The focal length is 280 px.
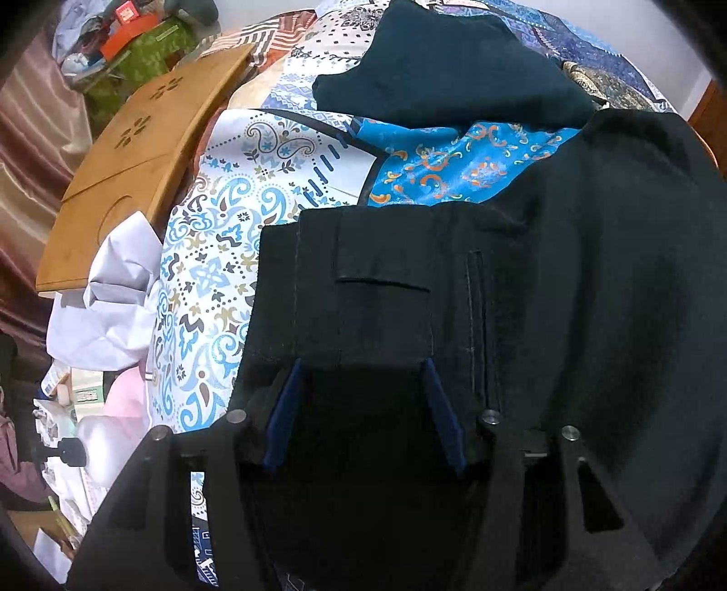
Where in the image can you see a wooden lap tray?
[136,154]

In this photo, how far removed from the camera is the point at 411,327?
0.378 feet

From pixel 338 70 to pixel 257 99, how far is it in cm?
12.0

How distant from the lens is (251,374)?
11.1cm

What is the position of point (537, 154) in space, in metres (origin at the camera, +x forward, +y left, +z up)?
(0.161, -0.132, 0.105)

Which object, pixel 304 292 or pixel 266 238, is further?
pixel 266 238

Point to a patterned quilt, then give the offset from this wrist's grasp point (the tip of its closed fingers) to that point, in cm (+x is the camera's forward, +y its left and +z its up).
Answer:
(236,200), offset (3.0, 8.1, 9.5)

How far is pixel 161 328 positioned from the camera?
0.13 m

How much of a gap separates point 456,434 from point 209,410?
0.11m

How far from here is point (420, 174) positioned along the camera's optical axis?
184 mm

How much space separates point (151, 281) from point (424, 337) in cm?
24.8

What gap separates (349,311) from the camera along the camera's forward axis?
0.12 m

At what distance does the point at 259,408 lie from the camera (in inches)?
3.04

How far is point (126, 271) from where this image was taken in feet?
0.60

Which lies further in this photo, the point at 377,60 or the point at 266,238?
the point at 377,60

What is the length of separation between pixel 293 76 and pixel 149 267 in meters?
0.25

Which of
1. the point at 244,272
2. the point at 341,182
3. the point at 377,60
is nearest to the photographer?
the point at 244,272

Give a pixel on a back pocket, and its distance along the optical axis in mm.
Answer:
(384, 313), 118 mm

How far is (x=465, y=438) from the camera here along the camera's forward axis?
0.07 meters

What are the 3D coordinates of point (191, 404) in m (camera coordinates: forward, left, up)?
(0.107, 0.081, -0.053)
